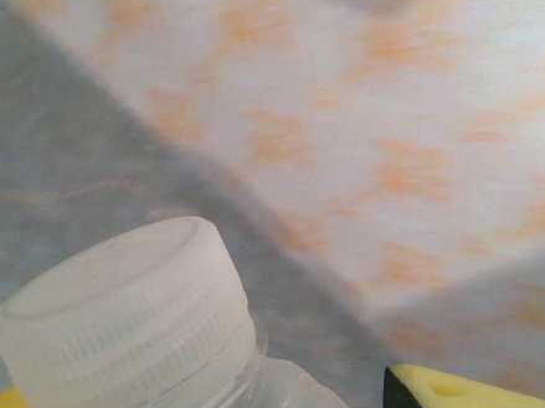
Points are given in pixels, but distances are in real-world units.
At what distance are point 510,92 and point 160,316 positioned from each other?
0.241 m

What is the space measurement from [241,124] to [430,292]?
0.196m

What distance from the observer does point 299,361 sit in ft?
1.340

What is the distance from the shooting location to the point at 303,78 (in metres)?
0.307

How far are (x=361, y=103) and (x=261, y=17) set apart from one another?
3.13 inches

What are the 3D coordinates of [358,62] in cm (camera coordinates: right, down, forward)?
(4.9, -8.1, 28.2)

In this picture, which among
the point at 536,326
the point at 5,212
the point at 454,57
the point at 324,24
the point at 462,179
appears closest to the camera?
the point at 454,57

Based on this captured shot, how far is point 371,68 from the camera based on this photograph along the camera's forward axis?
0.923ft

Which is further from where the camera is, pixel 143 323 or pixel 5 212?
pixel 5 212

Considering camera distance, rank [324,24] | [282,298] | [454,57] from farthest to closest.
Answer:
[282,298] > [324,24] > [454,57]

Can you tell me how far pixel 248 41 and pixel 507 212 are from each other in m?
0.192

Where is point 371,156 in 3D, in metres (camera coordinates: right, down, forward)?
(0.065, -0.031, 0.324)

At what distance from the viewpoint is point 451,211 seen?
32.4 cm

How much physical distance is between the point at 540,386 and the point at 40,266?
39.8 cm

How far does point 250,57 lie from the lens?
0.315m

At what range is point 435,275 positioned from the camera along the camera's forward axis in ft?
1.221

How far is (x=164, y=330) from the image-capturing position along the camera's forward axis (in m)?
0.071

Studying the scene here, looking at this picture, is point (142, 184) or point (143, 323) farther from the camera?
point (142, 184)

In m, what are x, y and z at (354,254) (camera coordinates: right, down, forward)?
(0.066, 0.041, 0.399)

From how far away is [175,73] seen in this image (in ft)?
1.166

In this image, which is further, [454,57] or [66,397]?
[454,57]

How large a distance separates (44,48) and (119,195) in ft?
0.448

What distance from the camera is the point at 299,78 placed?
0.309 meters
